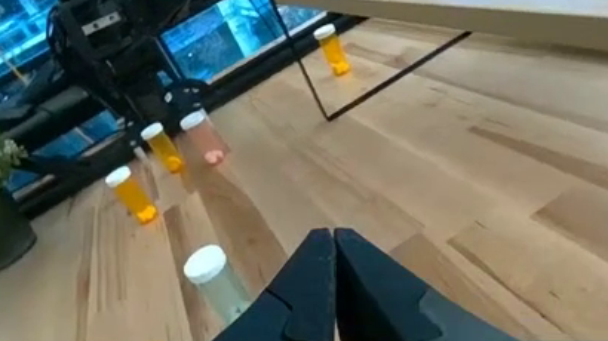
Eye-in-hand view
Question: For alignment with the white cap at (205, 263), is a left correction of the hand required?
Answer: Yes

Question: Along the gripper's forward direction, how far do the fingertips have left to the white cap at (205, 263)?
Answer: 6 inches ahead.

